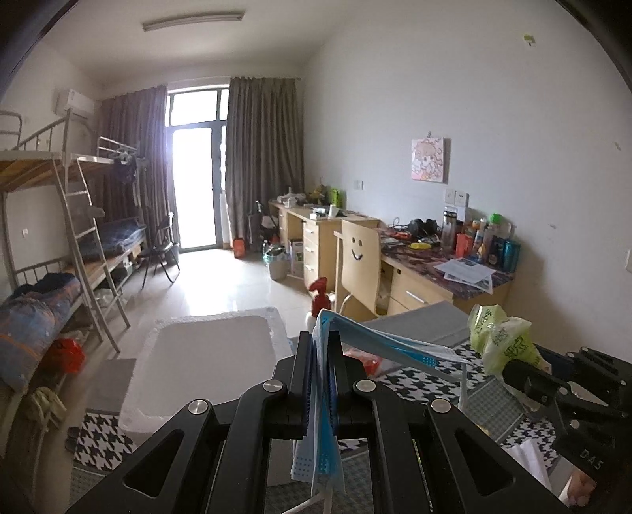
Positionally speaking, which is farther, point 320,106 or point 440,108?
point 320,106

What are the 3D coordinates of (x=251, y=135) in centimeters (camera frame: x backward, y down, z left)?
(-310.9, -210.2, 99.1)

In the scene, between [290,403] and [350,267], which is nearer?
[290,403]

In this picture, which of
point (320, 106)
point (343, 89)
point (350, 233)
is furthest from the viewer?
point (320, 106)

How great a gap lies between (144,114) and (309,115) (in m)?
2.539

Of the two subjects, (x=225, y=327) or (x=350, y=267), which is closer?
(x=225, y=327)

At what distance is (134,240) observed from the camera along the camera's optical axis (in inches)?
98.22

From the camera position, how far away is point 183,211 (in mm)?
3303

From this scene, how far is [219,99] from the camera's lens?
2.818 m

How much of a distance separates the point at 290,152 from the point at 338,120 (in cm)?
127.1

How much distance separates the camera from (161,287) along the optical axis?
236.4cm

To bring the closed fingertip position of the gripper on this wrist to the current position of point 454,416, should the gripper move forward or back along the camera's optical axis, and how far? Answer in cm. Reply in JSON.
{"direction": "back", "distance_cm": 7.3}

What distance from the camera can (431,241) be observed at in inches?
49.09

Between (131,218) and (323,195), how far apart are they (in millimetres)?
2801

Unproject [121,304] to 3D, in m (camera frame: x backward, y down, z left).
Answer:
(-1.558, 0.245, 1.665)

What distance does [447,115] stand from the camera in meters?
1.103

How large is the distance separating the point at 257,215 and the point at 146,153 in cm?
202.8

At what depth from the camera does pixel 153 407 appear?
6.71 inches

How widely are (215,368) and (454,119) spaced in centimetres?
163.4

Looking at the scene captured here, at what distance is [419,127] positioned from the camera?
135.2cm

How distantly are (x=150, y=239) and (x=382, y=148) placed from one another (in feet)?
10.625

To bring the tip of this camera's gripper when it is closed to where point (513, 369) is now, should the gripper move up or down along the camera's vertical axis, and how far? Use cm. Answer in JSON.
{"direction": "down", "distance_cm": 1.8}

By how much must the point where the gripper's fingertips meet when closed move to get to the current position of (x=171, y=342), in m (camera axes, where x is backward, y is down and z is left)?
(-0.130, 0.051, 0.185)

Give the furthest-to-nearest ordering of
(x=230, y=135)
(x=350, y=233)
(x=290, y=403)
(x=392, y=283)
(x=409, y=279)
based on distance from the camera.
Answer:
(x=230, y=135) → (x=350, y=233) → (x=392, y=283) → (x=409, y=279) → (x=290, y=403)

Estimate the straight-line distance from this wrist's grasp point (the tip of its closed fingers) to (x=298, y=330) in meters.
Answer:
1.766

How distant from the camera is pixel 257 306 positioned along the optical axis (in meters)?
2.150

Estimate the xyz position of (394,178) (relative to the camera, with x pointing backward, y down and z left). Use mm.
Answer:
(-1742, -767, -607)
